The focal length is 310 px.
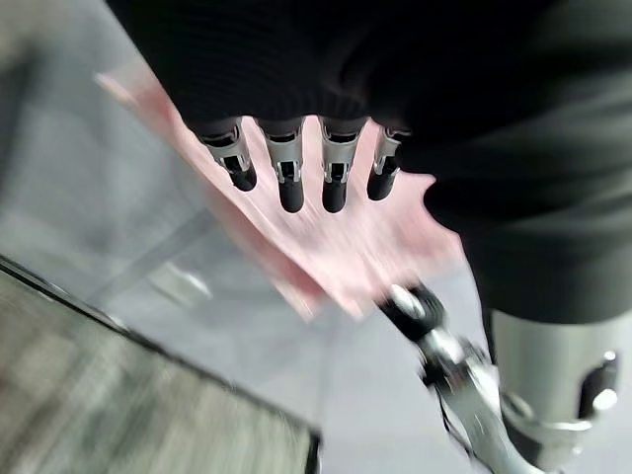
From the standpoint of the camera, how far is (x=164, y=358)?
855 millimetres

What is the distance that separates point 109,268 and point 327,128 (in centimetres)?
75.9

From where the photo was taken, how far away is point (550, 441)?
124mm

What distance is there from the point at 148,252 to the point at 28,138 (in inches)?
9.94

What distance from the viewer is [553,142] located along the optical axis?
0.052 metres

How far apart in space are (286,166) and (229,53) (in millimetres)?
90

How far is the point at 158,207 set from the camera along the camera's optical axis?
51.1 centimetres

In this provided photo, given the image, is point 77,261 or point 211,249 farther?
point 77,261

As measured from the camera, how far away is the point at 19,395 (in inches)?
25.00

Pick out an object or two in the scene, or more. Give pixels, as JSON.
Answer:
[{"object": "towel", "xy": [336, 242]}]

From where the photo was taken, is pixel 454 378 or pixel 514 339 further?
pixel 454 378

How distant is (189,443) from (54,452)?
0.982 ft

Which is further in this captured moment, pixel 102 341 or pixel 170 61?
pixel 102 341

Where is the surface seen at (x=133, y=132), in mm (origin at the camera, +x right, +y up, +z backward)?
(-250, 162, -410)

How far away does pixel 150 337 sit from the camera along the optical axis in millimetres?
844

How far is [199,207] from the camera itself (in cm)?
48.7

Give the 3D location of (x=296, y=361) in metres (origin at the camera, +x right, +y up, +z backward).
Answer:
(-0.069, -0.282, -0.813)

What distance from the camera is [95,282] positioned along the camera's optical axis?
0.772 meters
